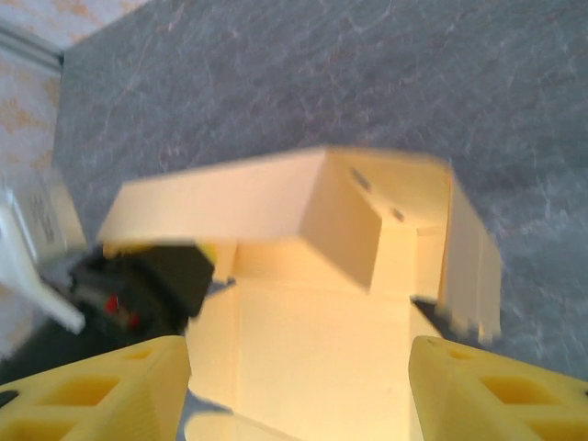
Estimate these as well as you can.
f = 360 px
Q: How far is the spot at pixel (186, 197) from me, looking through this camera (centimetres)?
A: 16.8 cm
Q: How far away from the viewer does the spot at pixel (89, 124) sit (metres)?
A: 0.508 m
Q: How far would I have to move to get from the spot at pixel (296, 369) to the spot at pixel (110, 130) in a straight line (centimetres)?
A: 39.9 cm
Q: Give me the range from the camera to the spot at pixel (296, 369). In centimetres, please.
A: 26.4 cm
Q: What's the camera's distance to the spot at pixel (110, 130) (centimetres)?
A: 47.6 cm
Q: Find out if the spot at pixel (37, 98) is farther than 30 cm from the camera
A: Yes
